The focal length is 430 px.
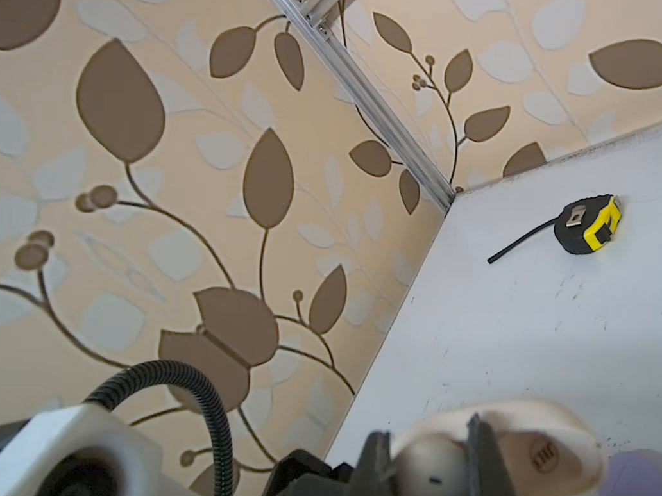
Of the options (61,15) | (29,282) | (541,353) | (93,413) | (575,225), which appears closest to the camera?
(93,413)

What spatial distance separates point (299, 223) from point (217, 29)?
12.22 inches

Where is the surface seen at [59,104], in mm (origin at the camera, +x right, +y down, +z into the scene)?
(-314, -164, 582)

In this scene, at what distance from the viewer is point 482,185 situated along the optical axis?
79.2 centimetres

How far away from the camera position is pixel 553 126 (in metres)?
0.645

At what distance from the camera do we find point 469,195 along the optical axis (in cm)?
80.7

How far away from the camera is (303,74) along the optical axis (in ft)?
2.543

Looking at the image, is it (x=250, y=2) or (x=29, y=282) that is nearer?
(x=29, y=282)

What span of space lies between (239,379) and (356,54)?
0.548 m

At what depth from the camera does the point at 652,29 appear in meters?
0.469

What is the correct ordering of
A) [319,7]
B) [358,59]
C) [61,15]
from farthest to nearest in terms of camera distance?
[358,59], [319,7], [61,15]

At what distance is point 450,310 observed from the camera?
24.19 inches

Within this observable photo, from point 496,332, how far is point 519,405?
0.452 meters

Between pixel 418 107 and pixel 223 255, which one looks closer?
pixel 223 255

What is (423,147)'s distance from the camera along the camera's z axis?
0.850 m

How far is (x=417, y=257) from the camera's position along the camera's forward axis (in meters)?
0.859

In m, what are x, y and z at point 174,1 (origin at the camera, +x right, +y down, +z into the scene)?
(-0.224, -0.342, 0.671)

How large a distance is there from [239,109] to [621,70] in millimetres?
574

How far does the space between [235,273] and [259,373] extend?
5.41 inches

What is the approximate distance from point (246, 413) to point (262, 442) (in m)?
0.046

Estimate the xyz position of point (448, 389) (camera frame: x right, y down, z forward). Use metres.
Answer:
(0.145, 0.158, 0.515)

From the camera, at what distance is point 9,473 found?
0.124 m

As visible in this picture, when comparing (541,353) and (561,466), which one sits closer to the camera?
(561,466)
